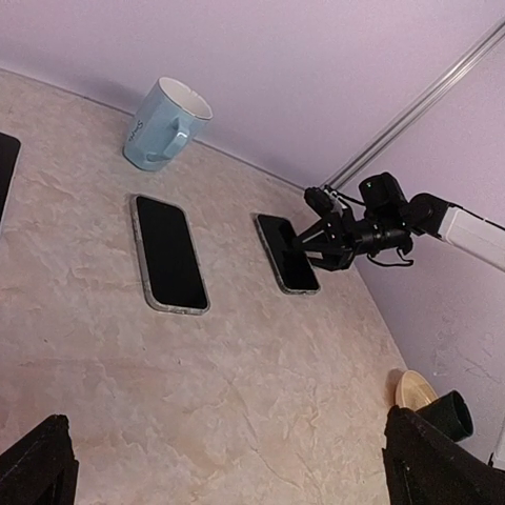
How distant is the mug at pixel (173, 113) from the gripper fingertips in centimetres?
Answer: 38.8 centimetres
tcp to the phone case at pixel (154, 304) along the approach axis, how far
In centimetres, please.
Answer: 23.2 centimetres
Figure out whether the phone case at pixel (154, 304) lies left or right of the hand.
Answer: left
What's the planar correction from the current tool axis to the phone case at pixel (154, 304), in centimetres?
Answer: left 6.7 centimetres / down 11.2 centimetres
